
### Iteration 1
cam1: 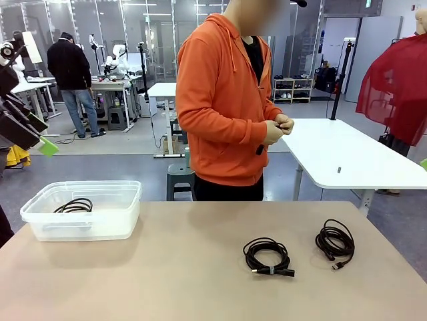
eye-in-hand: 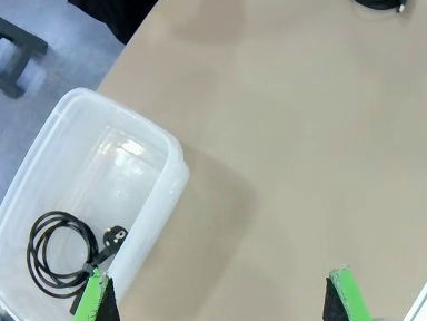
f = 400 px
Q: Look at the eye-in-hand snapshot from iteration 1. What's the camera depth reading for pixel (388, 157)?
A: 519 mm

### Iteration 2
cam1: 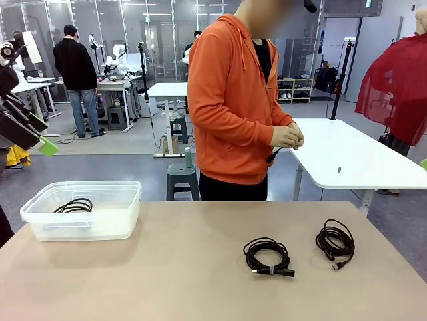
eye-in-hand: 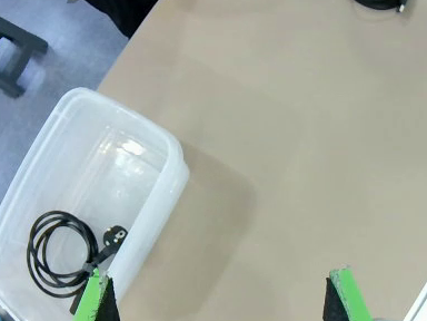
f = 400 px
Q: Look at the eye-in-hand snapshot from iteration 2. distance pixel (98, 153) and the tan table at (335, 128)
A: 366 mm

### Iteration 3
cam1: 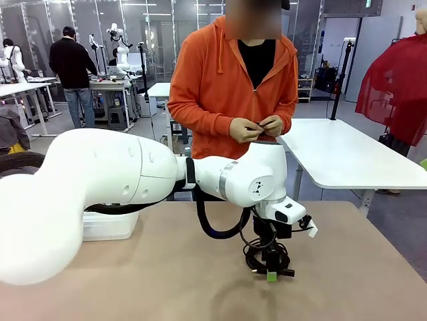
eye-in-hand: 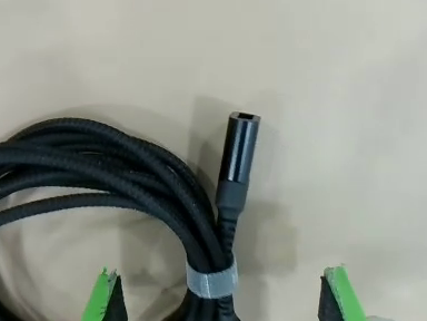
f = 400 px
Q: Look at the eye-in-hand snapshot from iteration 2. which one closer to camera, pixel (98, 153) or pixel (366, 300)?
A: pixel (366, 300)
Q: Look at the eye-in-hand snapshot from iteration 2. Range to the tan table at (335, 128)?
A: 549 mm
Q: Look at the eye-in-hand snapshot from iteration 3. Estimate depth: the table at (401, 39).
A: 149 mm
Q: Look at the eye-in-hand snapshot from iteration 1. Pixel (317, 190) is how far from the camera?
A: 536 mm
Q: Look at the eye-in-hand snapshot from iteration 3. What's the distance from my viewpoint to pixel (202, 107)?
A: 146 mm
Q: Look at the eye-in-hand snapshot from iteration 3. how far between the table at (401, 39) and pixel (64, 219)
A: 154 mm
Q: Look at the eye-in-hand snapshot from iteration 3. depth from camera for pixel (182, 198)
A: 134 mm
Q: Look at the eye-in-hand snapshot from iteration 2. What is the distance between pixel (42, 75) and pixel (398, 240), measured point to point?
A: 1881 mm
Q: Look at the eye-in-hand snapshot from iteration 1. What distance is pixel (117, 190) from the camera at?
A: 611 mm
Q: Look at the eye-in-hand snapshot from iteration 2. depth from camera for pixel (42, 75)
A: 1904 mm
